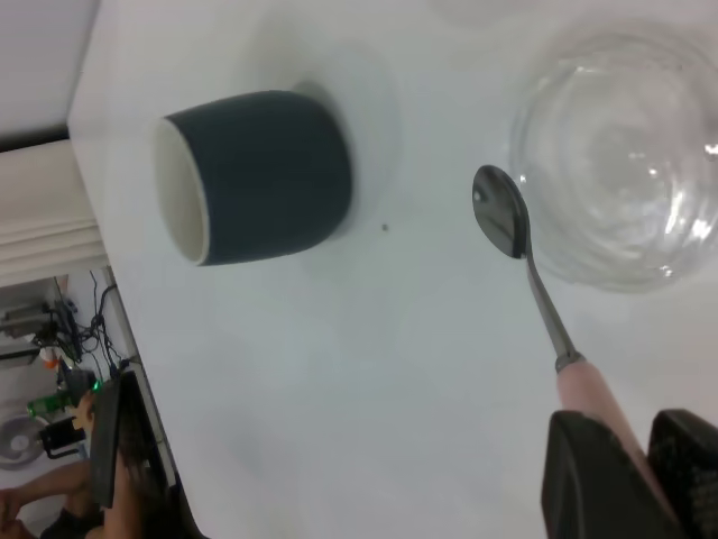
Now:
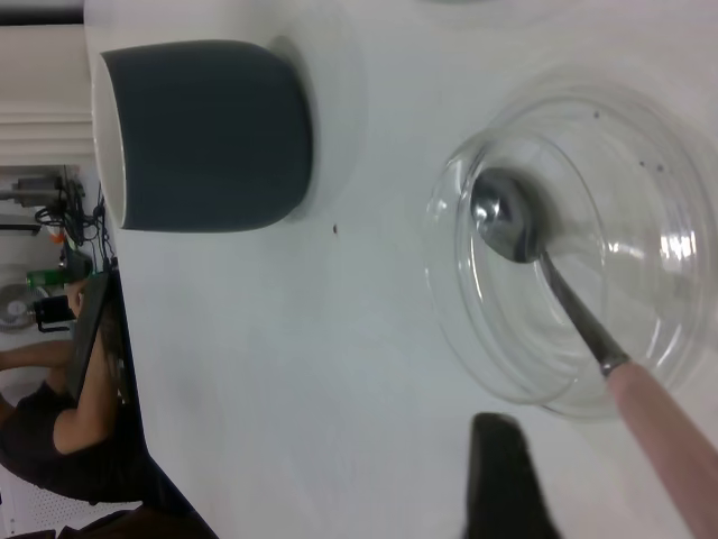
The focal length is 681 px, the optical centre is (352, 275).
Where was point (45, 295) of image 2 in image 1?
[46, 424]
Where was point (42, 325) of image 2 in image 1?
[51, 452]
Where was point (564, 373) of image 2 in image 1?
[630, 266]
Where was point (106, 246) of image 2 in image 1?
[110, 352]
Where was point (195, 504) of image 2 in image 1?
out of view
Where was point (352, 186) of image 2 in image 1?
[397, 186]
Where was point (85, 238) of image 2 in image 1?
[85, 351]
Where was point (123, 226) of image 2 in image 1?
[202, 261]
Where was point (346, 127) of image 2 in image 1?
[381, 137]
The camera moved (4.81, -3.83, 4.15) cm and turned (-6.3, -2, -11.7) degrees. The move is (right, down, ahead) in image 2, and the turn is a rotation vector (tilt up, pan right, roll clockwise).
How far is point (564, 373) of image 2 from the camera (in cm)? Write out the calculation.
In image 1: (630, 266)
Lens distortion: small
With the camera's turn undone = (630, 266) rotated by (6.3, 2, 11.7) degrees = (663, 251)
Shift in y = 251 − 373 = -122 px
Pixels from centre = 251 − 275 = -24 px
Depth = (focal length × move down − pixels from centre × move ahead) / shift = (681 × (-3.83) − (-24) × 4.15) / (-122) = (-2608.23 − (-99.6)) / (-122) = -2508.63 / (-122) = 20.6 cm
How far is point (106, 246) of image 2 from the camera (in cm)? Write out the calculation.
In image 1: (110, 352)
Lens distortion: small
With the camera's turn undone = (110, 352) rotated by (6.3, 2, 11.7) degrees = (134, 229)
Shift in x = 134 − 106 = 28 px
Pixels from centre = 134 − 352 = -218 px
Depth = (focal length × move right − pixels from centre × move ahead) / shift = (681 × 4.81 − (-218) × 4.15) / 28 = (3275.61 − (-904.7)) / 28 = 4180.31 / 28 = 149.3 cm
